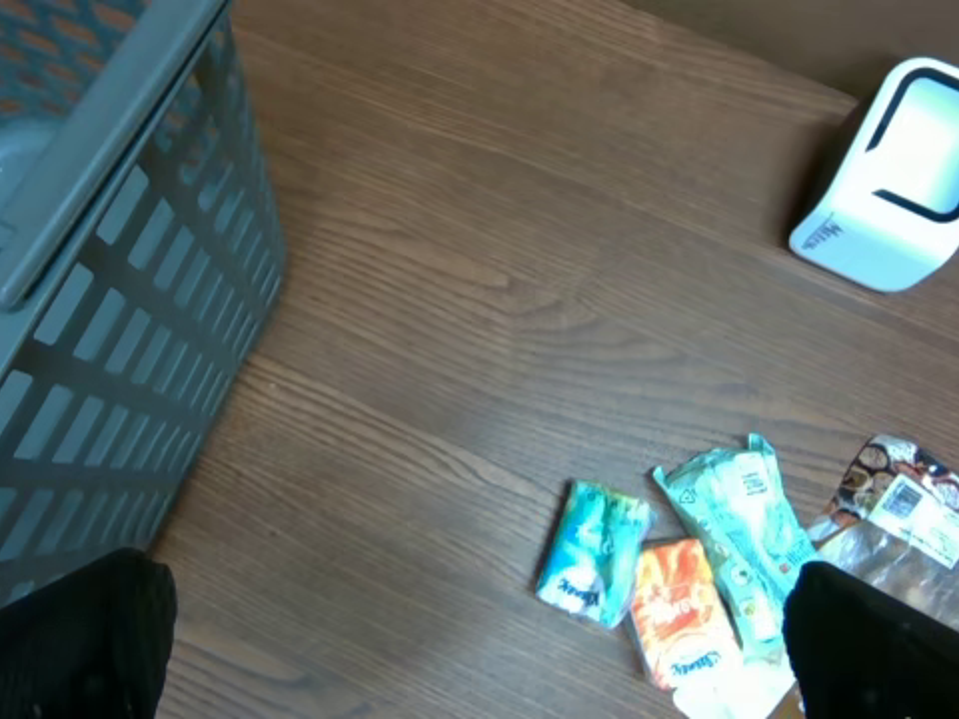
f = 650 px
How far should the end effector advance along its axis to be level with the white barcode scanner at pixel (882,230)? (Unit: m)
0.336

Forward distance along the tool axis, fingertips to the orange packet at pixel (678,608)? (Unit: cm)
20.7

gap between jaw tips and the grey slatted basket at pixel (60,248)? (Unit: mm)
138

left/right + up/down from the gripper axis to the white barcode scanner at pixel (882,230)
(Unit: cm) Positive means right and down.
(26.0, 3.3)

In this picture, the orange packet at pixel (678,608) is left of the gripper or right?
right

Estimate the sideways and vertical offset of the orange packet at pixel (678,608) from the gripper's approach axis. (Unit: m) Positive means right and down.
(0.120, 0.225)

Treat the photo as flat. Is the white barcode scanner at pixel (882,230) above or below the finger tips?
above

